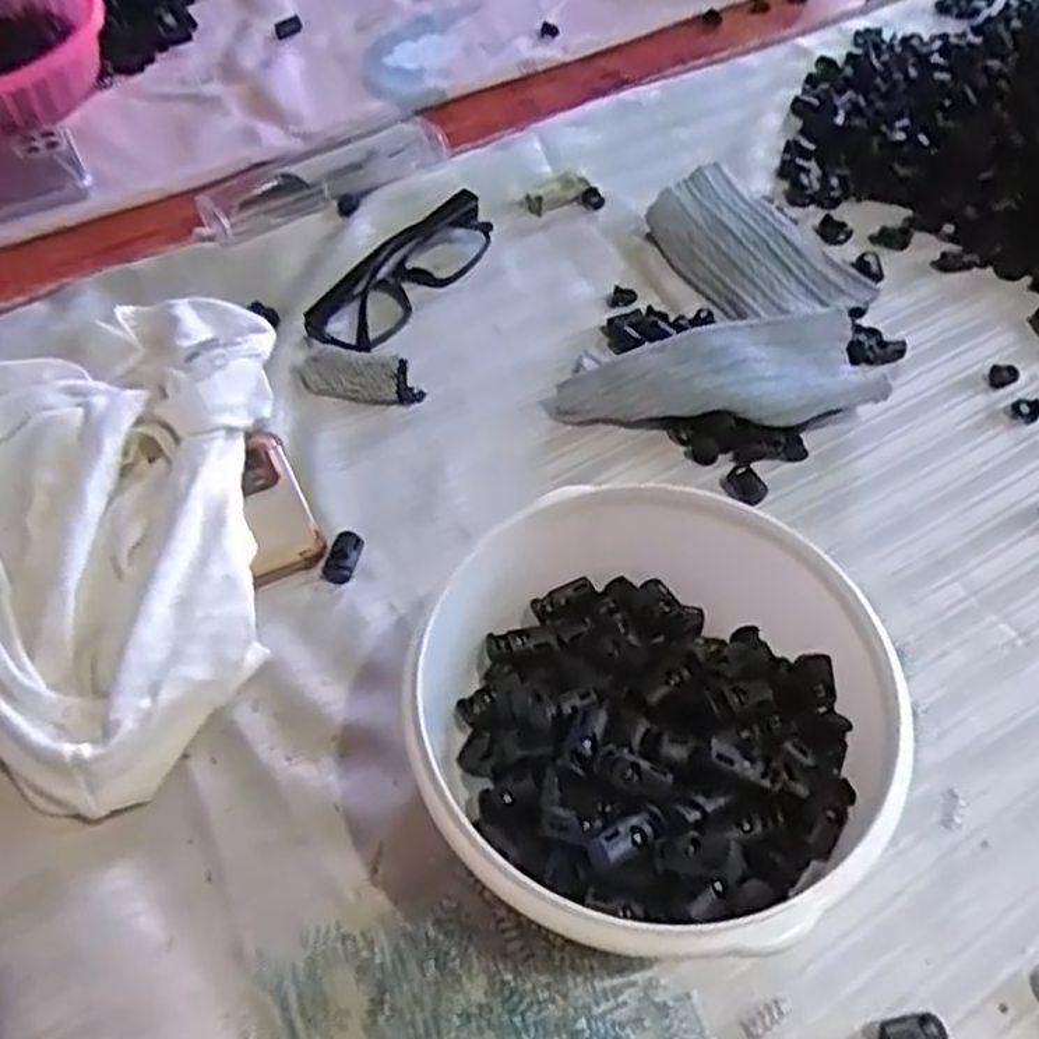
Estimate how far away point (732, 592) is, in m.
0.29
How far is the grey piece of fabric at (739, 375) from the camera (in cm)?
46.0
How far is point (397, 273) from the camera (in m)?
0.51
